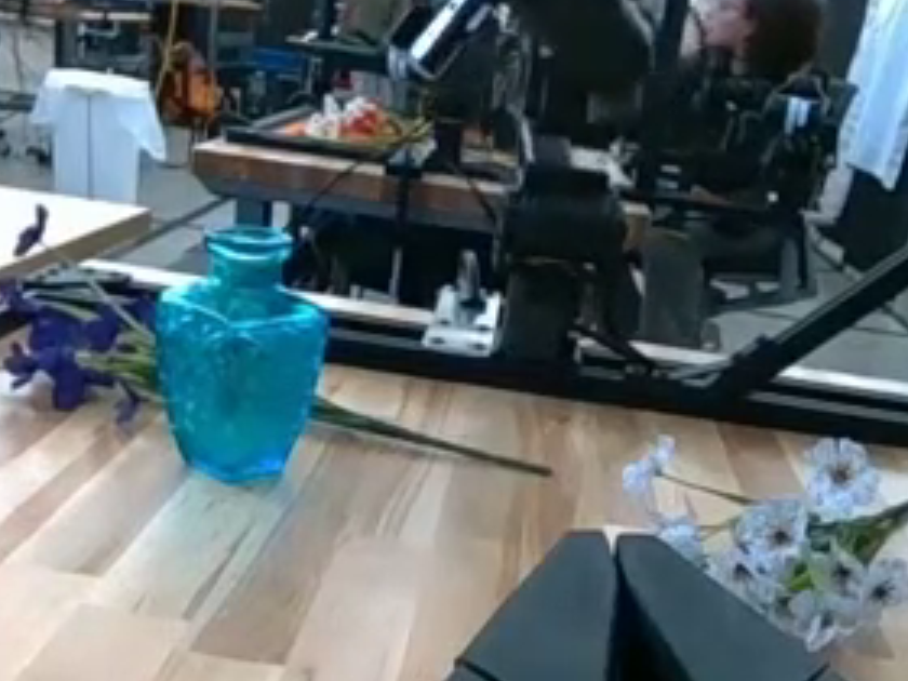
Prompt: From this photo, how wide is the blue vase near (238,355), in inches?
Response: I'd put it at 3.2 inches.

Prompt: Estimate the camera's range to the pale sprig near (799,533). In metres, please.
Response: 0.449 metres.

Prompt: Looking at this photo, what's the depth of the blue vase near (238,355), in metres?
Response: Looks like 0.511 metres.

